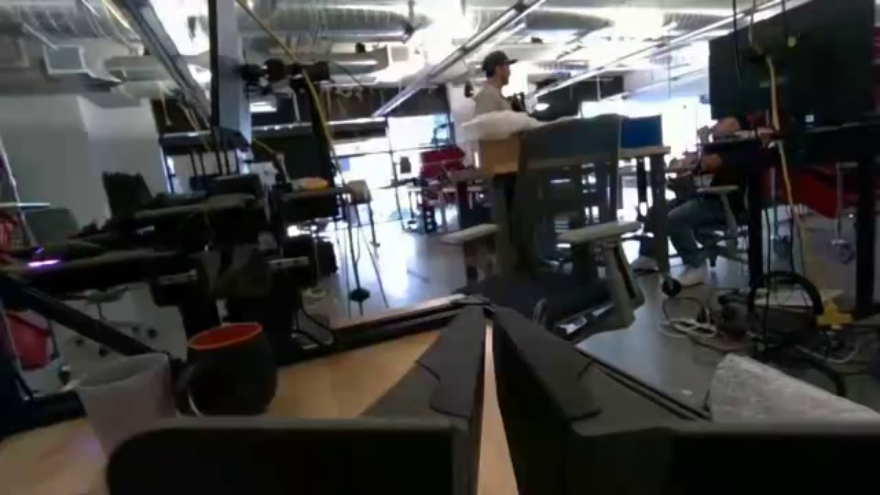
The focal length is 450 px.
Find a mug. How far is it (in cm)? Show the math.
Position in the image: (227, 382)
Edges: (184, 369), (277, 369)
Apparent span = 277 − 184 = 93 px
Real span ≈ 10.8 cm
Depth = focal length × real span ÷ apparent span = 450 × 10.8 ÷ 93 = 52.3 cm
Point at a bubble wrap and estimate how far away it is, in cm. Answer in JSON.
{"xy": [756, 392], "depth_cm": 23.3}
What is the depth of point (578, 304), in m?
1.227
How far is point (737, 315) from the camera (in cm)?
179.1
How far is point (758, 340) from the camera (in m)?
1.614
